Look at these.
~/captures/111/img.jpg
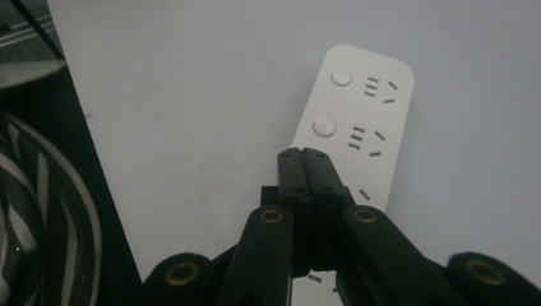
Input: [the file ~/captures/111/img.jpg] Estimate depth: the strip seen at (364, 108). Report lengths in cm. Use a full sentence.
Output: Along the camera's viewing axis, the strip seen at (364, 108) is 19.0cm out.
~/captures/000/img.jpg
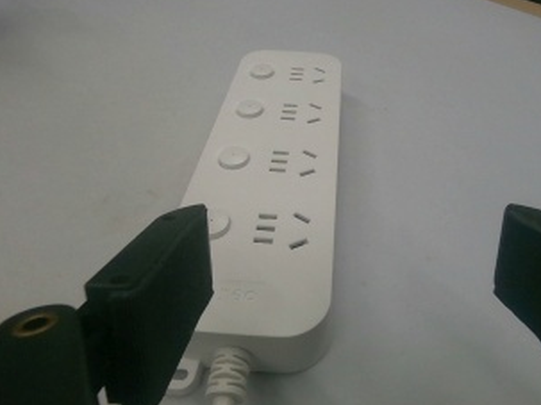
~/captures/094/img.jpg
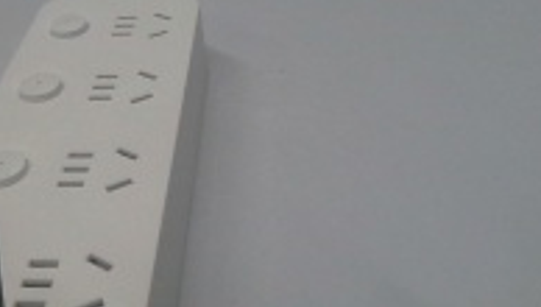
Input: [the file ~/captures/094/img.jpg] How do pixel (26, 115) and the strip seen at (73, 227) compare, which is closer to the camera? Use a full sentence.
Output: Between pixel (26, 115) and the strip seen at (73, 227), the lens is nearest to the strip seen at (73, 227).
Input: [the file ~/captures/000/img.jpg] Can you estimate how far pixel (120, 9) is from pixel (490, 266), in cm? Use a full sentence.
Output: Pixel (490, 266) and pixel (120, 9) sit about 41.2cm from each other.
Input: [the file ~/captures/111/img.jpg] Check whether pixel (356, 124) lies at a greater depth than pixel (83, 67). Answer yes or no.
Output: No
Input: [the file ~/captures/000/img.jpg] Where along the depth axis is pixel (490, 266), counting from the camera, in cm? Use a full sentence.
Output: Along the camera's viewing axis, pixel (490, 266) is 17.8cm out.
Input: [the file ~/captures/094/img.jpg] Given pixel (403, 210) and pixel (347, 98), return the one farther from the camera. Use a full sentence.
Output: Of pixel (403, 210) and pixel (347, 98), the more remote from the camera is pixel (347, 98).
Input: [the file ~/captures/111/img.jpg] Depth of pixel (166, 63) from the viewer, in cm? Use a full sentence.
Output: The estimated depth of pixel (166, 63) from the camera is 23.9cm.
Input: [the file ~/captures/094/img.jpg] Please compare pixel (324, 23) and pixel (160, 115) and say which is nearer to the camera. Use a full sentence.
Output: Between pixel (324, 23) and pixel (160, 115), the one more in the foreground is pixel (160, 115).
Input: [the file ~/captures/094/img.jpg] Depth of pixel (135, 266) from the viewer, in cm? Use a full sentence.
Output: In camera coordinates, pixel (135, 266) has a depth of 14.6cm.
